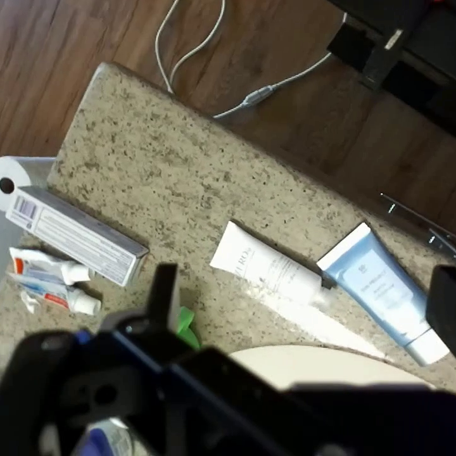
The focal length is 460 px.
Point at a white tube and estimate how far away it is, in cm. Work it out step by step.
Location: (268, 266)
Opposite edges: (219, 243), (327, 291)
Apparent size = √((327 − 219)² + (291 − 243)²) = 118 px
Actual size ≈ 10.4 cm
Depth = focal length × actual size ÷ apparent size = 460 × 10.4 ÷ 118 = 40.5 cm
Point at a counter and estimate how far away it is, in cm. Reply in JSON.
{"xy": [142, 145], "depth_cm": 44.0}
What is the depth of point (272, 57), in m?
1.123
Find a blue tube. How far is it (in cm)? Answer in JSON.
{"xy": [379, 287], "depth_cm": 38.2}
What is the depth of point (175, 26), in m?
1.193
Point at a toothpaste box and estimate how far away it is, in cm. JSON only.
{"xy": [78, 235], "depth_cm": 43.9}
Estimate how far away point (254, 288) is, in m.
0.430
